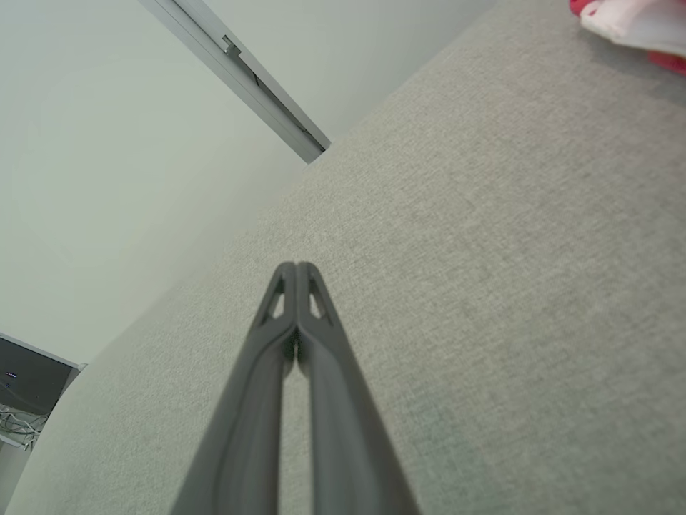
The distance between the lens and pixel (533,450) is 5 inches.
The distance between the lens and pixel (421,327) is 7 inches.
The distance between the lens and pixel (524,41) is 10 inches.
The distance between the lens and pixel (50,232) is 28 inches.
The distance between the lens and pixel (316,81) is 24 inches.
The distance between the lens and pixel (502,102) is 9 inches.
